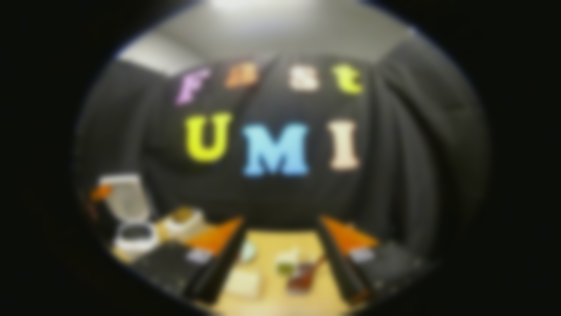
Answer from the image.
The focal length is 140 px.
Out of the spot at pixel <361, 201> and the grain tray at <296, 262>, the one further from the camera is the spot at pixel <361, 201>.
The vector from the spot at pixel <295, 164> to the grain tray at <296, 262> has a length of 55 cm.
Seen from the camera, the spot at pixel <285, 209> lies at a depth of 76 cm.
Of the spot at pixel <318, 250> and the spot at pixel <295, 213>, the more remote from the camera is the spot at pixel <295, 213>.
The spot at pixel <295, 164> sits 76 cm from the camera.
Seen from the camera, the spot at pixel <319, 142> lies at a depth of 75 cm.
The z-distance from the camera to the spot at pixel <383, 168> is 68 cm.
